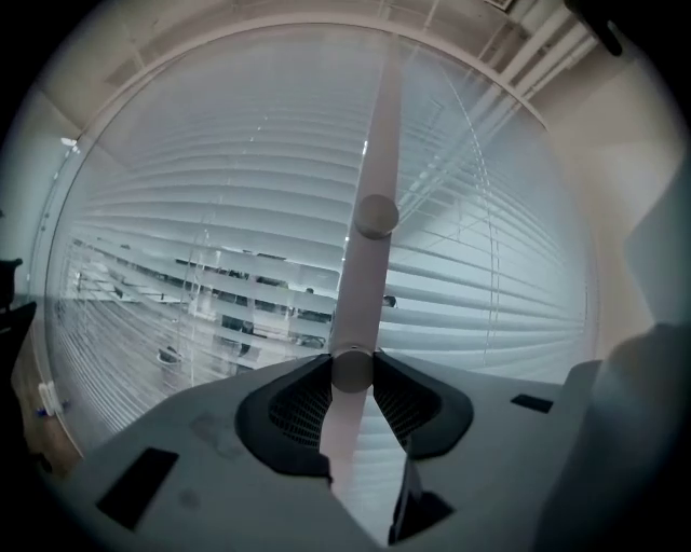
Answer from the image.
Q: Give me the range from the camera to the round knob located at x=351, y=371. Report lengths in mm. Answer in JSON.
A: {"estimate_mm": 95}
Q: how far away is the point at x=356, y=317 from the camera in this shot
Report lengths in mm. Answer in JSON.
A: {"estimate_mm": 108}
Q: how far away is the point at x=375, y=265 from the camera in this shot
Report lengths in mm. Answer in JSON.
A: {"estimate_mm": 111}
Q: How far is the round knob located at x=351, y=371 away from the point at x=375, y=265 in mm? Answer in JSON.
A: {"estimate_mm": 72}
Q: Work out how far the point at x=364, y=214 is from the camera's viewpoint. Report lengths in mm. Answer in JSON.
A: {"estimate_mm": 105}
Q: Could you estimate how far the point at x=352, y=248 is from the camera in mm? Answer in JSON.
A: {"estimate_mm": 110}
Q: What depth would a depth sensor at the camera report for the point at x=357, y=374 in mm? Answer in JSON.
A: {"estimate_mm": 95}
